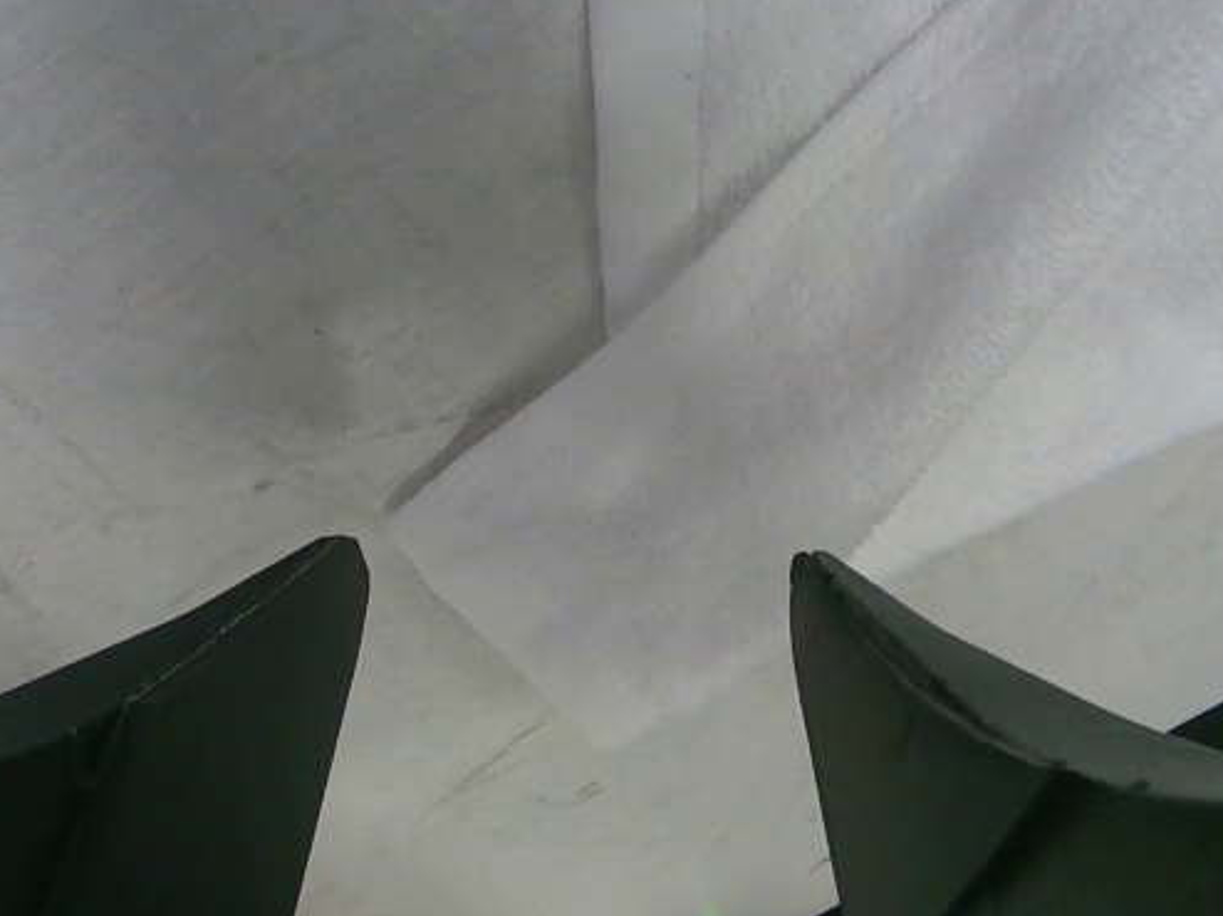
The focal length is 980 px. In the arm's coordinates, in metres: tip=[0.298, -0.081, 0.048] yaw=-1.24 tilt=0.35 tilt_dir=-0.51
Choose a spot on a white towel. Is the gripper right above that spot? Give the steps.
White towel: at (1192, 224)
Going straight down, the gripper lands at: (539, 459)
Gap right in the image ≈ 0.127 m
Gap up in the image ≈ 0.028 m
Image right, in the arm's axes = (cos(yaw), sin(yaw)) = (cos(-1.24), sin(-1.24)) = (0.325, -0.946)
Image up, in the arm's axes = (-sin(yaw), cos(yaw)) = (0.946, 0.325)
Move = gap right · image right + gap up · image up = 0.127 · (0.325, -0.946) + 0.028 · (0.946, 0.325) = (0.068, -0.111) m
Target = tip + move = (0.298, -0.081) + (0.068, -0.111) = (0.366, -0.192) m
Distance to move = √(0.068² + (-0.111)²) = 0.130 m
Lined up (within 0.02 m)? 0.130 ≥ 0.02, so no
